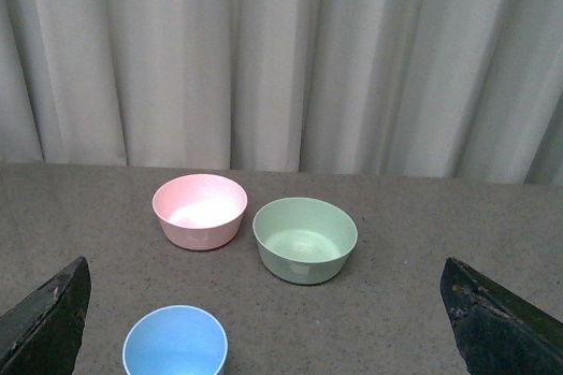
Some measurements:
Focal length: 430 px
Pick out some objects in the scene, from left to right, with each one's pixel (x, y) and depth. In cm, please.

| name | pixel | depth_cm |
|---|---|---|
| pink bowl | [201, 212] | 59.9 |
| green bowl | [306, 241] | 54.5 |

